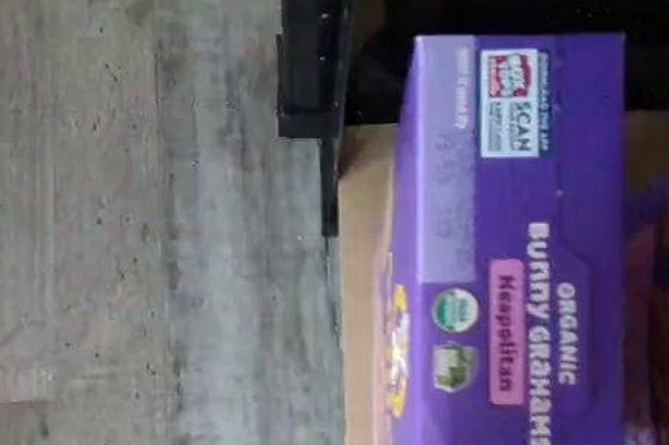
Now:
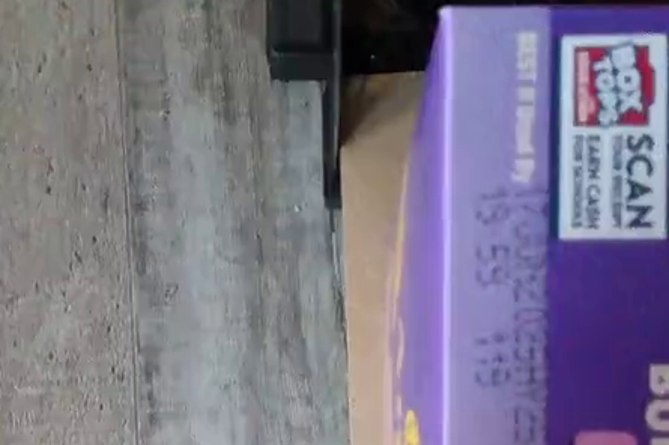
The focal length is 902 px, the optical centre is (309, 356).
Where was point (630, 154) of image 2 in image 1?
[518, 111]
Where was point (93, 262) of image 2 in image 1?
[134, 278]
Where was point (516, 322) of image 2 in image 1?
[458, 202]
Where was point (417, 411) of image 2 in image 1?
[401, 281]
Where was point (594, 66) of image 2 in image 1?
[498, 66]
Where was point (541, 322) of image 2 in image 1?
[472, 201]
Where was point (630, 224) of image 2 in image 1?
[519, 149]
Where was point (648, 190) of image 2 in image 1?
[528, 130]
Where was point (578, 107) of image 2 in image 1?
[490, 87]
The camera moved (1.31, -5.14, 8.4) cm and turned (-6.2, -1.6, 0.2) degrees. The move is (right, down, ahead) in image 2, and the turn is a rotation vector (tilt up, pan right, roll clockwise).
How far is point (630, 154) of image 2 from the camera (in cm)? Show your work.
Same point in image 1: (518, 111)
Lens distortion: small
Without the rotation = (518, 111) rotated by (6.2, 1.6, -0.2) degrees = (552, 0)
Disparity in y = 0 - 154 = -154 px
Pixels from centre = 0 - 356 = -356 px
Depth = (focal length * move down - pixels from centre * move ahead) / disparity = (902 * (-5.14) - (-356) * 8.4) / (-154) = (-4636.28 - (-2990.4)) / (-154) = -1645.88 / (-154) = 10.7 cm
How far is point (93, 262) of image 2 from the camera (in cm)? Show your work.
Same point in image 1: (134, 278)
Lens distortion: small
Without the rotation = (134, 278) rotated by (6.2, 1.6, -0.2) degrees = (157, 180)
Disparity in y = 180 - 262 = -82 px
Pixels from centre = 180 - 356 = -176 px
Depth = (focal length * move down - pixels from centre * move ahead) / disparity = (902 * (-5.14) - (-176) * 8.4) / (-82) = (-4636.28 - (-1478.4)) / (-82) = -3157.88 / (-82) = 38.5 cm
